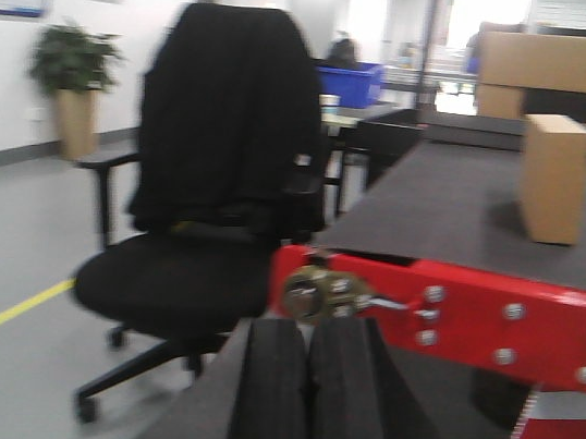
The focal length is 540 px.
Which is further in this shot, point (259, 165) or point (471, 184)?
point (259, 165)

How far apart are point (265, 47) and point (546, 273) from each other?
3.654 ft

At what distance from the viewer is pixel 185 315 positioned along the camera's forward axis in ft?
4.31

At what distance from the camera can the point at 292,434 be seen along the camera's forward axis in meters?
0.08

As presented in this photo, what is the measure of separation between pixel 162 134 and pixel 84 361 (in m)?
0.94

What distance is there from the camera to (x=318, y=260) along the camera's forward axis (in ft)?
1.95

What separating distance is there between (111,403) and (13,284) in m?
1.07

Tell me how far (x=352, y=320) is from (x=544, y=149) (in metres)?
0.65

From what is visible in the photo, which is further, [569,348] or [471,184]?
[471,184]

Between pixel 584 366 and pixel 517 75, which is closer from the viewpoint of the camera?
pixel 584 366

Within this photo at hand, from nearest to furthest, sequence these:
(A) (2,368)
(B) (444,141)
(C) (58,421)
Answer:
(B) (444,141) → (C) (58,421) → (A) (2,368)

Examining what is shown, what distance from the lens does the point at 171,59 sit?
1.60 m

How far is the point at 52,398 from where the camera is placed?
5.920ft

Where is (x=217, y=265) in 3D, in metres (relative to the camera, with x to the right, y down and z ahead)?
(-0.213, 0.129, 1.523)

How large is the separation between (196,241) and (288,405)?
1641mm

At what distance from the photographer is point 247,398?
8.6 cm

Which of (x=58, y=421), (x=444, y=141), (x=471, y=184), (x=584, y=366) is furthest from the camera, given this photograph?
(x=58, y=421)

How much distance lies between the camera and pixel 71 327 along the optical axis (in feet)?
7.26

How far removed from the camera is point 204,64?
5.158ft

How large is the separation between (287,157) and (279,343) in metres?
1.41

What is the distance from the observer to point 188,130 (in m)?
1.57

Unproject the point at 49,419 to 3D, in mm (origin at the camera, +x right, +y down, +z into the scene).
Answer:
(-749, 616, 1702)

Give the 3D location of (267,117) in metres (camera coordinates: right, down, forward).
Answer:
(-0.072, -0.288, 1.503)
